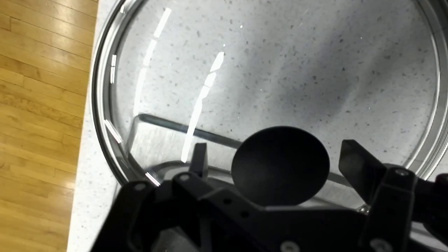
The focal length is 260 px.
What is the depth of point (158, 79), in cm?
20.2
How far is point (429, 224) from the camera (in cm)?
10.6
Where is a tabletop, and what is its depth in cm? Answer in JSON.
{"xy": [91, 203], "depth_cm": 26.6}
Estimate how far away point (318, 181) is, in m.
0.152
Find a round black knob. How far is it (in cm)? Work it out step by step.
Position in the image: (280, 168)
Opposite edges: (231, 167), (329, 164)
Apparent size = √((329 − 231)² + (167 − 164)²) = 98 px
Real size ≈ 5.7 cm
Depth = focal length × real size / apparent size = 260 × 5.7 / 98 = 15.1 cm
